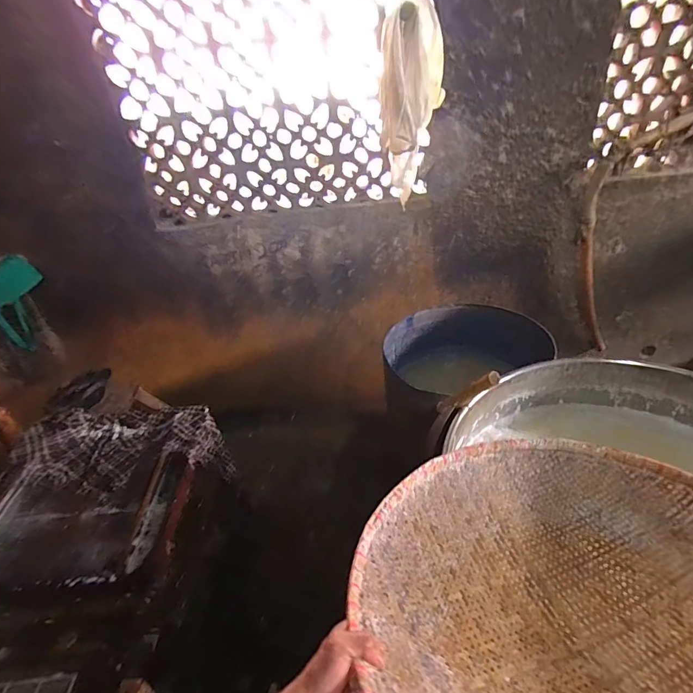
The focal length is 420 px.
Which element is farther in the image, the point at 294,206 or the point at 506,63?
the point at 294,206

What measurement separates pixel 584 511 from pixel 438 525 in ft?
0.788

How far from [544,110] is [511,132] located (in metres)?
0.119

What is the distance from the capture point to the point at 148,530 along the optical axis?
0.954m

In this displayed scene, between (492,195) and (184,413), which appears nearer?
(184,413)

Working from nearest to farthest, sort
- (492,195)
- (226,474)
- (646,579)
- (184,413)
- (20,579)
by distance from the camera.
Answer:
1. (646,579)
2. (20,579)
3. (184,413)
4. (226,474)
5. (492,195)

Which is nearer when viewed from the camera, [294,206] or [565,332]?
[294,206]

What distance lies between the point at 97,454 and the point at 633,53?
2.088 meters

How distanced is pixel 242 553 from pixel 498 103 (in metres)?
1.812

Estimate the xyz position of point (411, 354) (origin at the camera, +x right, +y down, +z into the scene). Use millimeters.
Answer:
(270, 37, 1744)

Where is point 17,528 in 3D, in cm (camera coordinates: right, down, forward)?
(-79.0, 44.0, 98.6)

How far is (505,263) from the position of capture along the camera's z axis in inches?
72.04

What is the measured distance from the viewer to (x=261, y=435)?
81.36 inches

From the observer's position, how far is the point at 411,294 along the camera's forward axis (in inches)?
75.04

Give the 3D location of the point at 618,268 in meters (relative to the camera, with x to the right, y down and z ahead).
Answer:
(1.157, -0.325, 1.812)

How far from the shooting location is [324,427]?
6.798ft

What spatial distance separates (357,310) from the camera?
1946mm

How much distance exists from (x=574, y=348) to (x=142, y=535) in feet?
6.317

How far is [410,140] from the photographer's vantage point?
160.2 centimetres

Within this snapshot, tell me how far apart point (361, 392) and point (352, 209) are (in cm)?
84.8

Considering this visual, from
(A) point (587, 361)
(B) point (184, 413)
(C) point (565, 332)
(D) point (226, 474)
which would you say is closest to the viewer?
(A) point (587, 361)

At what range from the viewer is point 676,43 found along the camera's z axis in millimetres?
1438

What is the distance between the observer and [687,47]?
144.3 centimetres
